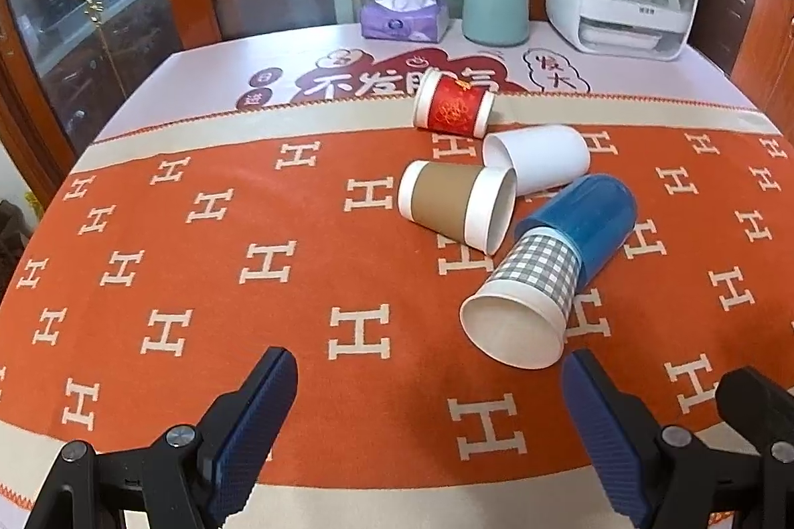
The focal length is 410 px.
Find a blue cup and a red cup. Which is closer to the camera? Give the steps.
Blue cup: at (582, 222), depth: about 29.9 cm
Red cup: at (451, 104), depth: about 42.1 cm
Depths: 29.9 < 42.1
Answer: blue cup
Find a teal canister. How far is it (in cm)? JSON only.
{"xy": [497, 3], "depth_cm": 57.2}
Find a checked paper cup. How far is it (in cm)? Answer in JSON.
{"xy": [527, 294], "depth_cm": 24.9}
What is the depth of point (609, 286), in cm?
33.1
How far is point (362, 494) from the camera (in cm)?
22.8
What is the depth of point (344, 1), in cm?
72.4
